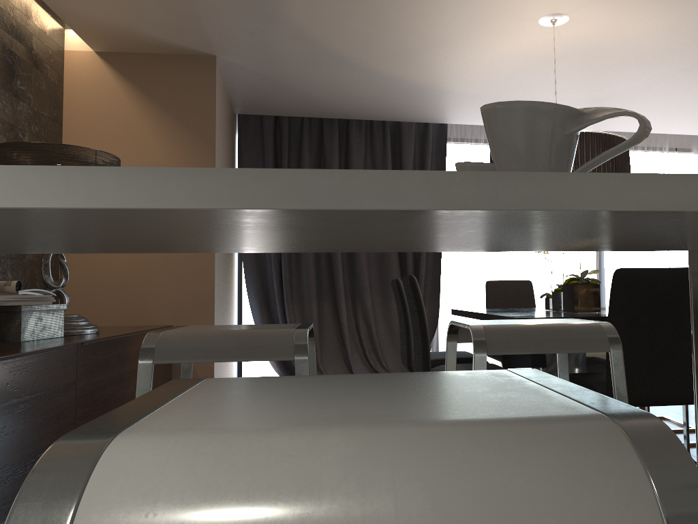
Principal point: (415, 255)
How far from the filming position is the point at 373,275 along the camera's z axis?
19.2 feet

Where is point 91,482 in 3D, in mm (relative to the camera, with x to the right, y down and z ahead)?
(-156, 109, 290)

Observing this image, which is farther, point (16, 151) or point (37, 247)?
point (16, 151)

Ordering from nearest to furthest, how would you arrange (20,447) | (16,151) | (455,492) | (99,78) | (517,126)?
(455,492)
(517,126)
(20,447)
(16,151)
(99,78)

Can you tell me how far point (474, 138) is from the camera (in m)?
6.28

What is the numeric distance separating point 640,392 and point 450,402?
2.24 metres

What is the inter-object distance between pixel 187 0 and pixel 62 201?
319 cm

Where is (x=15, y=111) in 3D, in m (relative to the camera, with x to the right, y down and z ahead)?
(-2.23, -0.80, 3.34)

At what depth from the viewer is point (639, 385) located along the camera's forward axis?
242 centimetres

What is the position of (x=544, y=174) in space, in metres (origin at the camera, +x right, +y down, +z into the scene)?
(0.14, -0.09, 0.63)

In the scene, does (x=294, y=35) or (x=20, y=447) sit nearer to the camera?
(x=20, y=447)

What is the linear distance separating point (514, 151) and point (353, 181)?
257 millimetres

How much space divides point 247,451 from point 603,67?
4561 mm

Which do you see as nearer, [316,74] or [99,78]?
[99,78]

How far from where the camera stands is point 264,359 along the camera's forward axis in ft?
4.15

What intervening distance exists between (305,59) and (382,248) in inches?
133

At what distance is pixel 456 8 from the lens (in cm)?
344

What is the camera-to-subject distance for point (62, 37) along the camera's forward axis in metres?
3.92

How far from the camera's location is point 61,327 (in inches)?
112

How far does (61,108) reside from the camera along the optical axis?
153 inches

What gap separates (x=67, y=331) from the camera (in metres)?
2.96

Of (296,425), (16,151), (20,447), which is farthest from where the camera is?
(16,151)

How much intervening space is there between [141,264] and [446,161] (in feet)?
10.2
